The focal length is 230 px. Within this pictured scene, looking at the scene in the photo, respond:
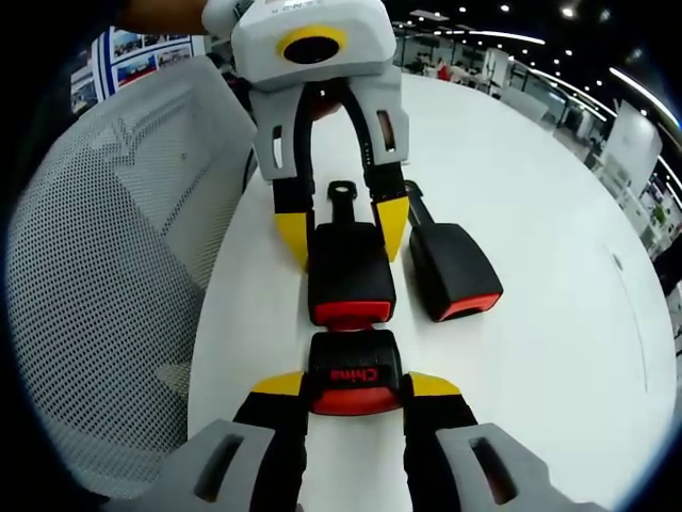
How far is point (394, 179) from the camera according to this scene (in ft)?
0.459

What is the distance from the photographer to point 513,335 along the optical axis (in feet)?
0.460

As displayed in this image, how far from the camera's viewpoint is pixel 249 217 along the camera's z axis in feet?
0.686

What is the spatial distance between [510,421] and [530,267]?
15.4 cm

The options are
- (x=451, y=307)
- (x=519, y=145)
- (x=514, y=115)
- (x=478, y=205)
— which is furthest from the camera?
(x=514, y=115)

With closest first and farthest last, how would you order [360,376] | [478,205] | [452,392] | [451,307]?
[452,392] → [360,376] → [451,307] → [478,205]

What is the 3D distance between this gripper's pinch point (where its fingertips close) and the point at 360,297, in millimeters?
43

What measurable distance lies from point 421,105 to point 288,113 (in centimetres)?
56.5

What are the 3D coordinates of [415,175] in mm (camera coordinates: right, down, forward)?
(83, -109, 256)

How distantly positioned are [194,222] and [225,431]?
20.0 cm

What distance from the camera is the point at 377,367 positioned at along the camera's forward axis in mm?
106

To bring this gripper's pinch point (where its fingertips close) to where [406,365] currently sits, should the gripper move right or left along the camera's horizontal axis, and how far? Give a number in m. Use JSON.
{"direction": "right", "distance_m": 0.034}

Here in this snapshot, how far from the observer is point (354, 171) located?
25.6 cm

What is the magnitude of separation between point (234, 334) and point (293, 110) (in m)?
0.155

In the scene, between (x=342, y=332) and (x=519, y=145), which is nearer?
(x=342, y=332)

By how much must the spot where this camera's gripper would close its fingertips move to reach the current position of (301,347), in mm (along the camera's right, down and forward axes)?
(-35, -7, 14)

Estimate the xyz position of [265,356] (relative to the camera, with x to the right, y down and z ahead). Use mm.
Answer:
(-54, 62, 134)

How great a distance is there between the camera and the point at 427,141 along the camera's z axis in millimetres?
327

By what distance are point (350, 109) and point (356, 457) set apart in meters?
0.219

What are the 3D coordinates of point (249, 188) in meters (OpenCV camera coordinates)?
(-0.115, -0.089, 0.239)

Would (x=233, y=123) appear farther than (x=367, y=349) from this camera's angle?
Yes

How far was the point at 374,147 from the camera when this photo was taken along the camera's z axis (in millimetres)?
130

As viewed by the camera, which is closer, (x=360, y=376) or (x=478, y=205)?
(x=360, y=376)

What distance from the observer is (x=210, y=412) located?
0.107 metres

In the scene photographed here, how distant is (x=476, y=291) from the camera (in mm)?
129

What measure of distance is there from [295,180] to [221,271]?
102mm

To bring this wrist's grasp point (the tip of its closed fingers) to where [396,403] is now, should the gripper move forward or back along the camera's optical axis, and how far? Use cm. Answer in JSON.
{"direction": "back", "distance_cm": 2.6}
